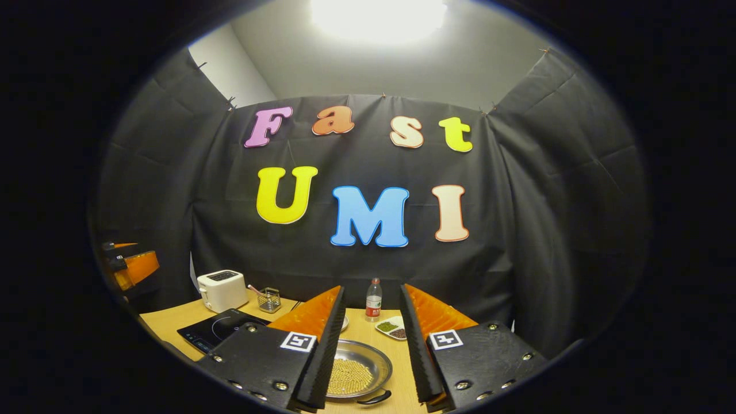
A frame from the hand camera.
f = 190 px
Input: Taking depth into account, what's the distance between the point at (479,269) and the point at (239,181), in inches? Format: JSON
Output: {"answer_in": 53.7}
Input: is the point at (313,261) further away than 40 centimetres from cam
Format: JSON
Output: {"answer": true}
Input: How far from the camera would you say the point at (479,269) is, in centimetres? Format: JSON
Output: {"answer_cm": 74.1}
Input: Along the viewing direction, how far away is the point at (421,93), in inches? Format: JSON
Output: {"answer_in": 80.7}
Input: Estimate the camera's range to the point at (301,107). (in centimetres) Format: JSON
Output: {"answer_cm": 97.3}
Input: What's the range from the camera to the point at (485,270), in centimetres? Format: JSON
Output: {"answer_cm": 73.4}
